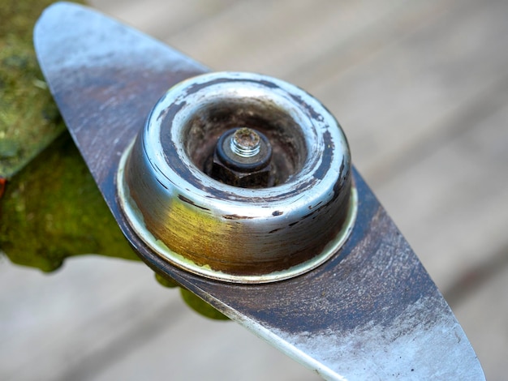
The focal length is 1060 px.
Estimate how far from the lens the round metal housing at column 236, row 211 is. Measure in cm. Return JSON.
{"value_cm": 32.8}

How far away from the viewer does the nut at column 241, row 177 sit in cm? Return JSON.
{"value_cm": 34.8}

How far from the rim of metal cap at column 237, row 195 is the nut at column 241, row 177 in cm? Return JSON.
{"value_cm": 1.8}

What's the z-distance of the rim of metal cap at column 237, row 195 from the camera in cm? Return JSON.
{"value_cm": 33.0}

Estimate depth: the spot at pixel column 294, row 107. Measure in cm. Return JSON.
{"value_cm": 36.1}

